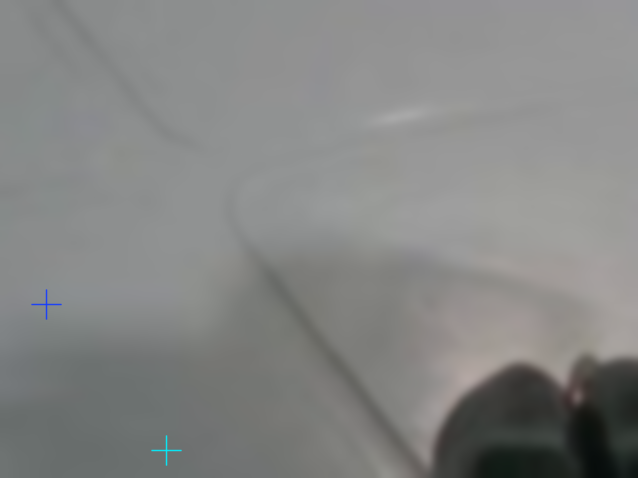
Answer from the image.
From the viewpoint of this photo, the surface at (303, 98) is 15.2 cm away.
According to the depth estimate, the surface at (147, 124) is 14.5 cm from the camera.
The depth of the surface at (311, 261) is 12.8 cm.
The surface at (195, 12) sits 16.6 cm from the camera.
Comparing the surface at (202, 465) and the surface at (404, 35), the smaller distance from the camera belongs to the surface at (202, 465).
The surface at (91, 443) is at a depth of 10.7 cm.
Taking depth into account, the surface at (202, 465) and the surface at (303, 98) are 6.6 cm apart.
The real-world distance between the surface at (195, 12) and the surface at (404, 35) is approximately 3.4 cm.
